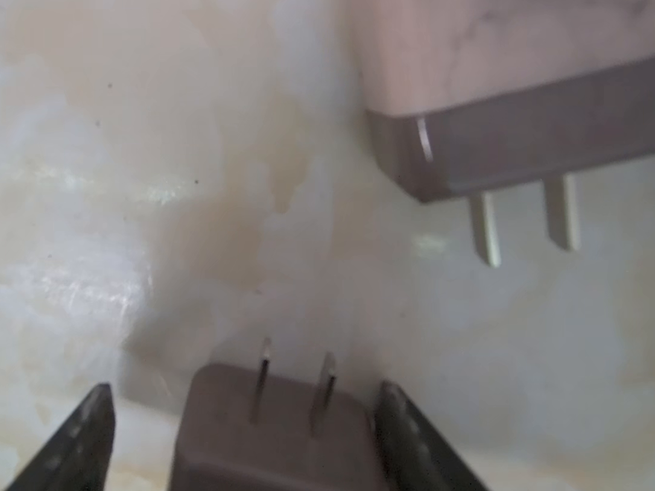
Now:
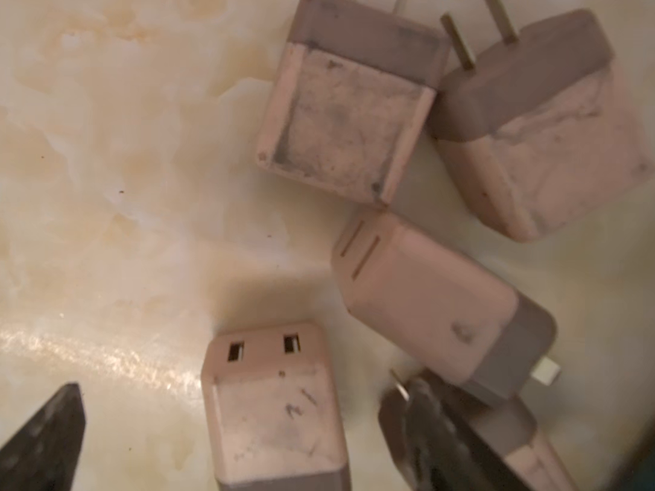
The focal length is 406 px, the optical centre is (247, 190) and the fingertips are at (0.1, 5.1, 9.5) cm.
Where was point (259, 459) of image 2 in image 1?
[508, 45]
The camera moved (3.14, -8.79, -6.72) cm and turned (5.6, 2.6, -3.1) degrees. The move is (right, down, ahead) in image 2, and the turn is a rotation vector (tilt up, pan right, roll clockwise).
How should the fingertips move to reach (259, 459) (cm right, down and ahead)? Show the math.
In image 1: (508, 45)
Lens distortion: small
Without the rotation = (508, 45) rotated by (-5.6, -2.6, 3.1) degrees = (482, 105)
Shift in y = 105 - 459 = -354 px
Pixels from centre = 105 - 190 = -85 px
Depth = (focal length * move down - pixels from centre * move ahead) / shift = (406 * (-8.79) - (-85) * (-6.72)) / (-354) = (-3568.74 - 571.2) / (-354) = -4139.94 / (-354) = 11.7 cm
Right of the camera ~ 0.4 cm
Down from the camera ~ 7.2 cm
From the fingertips = (right, down, depth) - fingertips = (0.4, 7.2, 11.7) - (0.1, 5.1, 9.5) = (0.3, 2.1, 2.2) cm
Between the fingers? no
